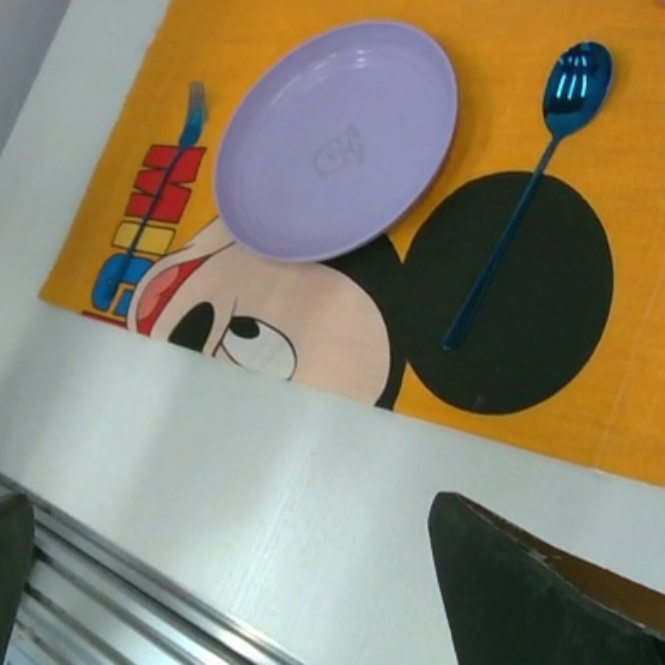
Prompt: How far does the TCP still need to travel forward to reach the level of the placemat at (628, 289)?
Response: Approximately 0.218 m.

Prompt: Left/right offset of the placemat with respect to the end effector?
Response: That's 0.224 m to the right.

